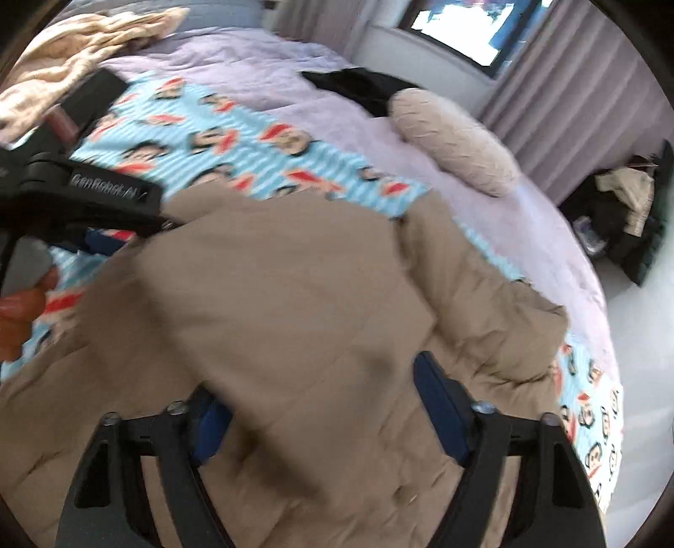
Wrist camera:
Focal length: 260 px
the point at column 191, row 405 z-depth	7 cm.
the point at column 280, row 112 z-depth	39 cm.
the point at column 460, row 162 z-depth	45 cm.
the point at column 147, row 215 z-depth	10 cm.
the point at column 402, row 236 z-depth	24 cm.
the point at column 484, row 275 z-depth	22 cm.
